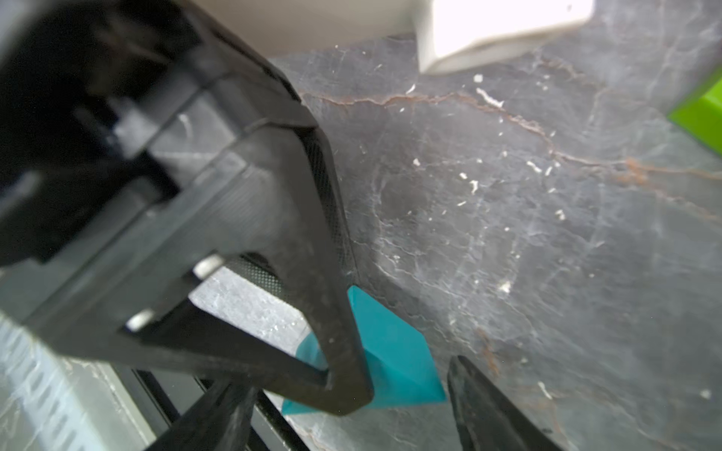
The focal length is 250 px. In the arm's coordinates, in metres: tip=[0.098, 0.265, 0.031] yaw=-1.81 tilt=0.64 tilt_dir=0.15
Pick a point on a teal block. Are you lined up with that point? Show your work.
Teal block: at (393, 342)
Spot straight below the gripper: (355, 368)
Offset right in the picture ≈ 0.015 m
Offset up in the picture ≈ 0.011 m
Picture right, in the arm's axes = (cos(yaw), sin(yaw)) = (cos(-1.81), sin(-1.81)) = (-0.237, -0.972)
Picture up, in the arm's axes = (-sin(yaw), cos(yaw)) = (0.972, -0.237)
Move = offset right × picture right + offset up × picture up = 0.015 × (-0.237, -0.972) + 0.011 × (0.972, -0.237) = (0.007, -0.017) m
Goal = tip + move = (0.098, 0.265) + (0.007, -0.017) = (0.105, 0.248) m
Length of the move = √(0.007² + (-0.017)²) = 0.018 m
Lined up (within 0.02 m)? 0.018 < 0.02, so yes
